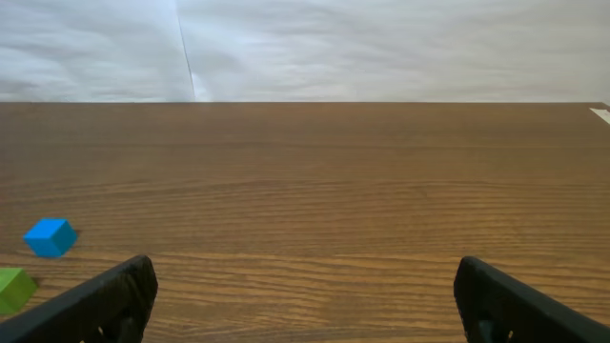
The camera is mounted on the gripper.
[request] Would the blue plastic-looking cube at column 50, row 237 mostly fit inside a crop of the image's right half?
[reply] No.
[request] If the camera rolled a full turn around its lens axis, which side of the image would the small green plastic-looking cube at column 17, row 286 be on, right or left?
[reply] Left.
